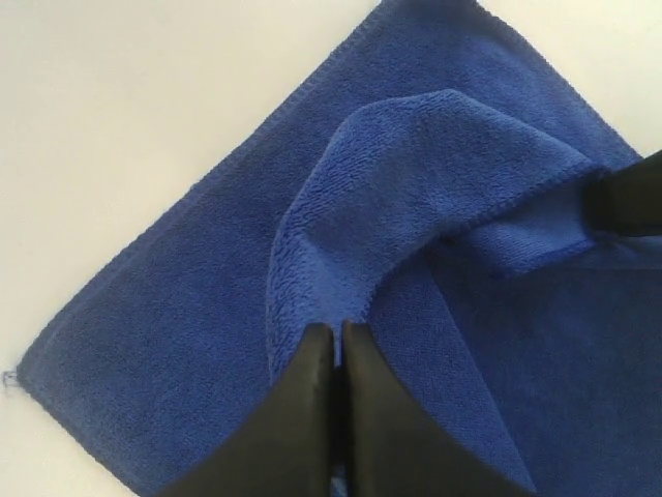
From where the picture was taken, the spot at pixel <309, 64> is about 0.27 metres away.
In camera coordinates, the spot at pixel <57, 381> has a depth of 0.22 metres.
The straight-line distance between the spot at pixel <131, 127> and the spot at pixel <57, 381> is 0.12 metres.
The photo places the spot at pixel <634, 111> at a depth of 0.28 metres.
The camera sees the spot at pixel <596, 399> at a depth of 0.24 metres.
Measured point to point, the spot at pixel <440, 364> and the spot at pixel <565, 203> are 0.09 metres apart.
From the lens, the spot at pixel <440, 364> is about 0.23 metres away.
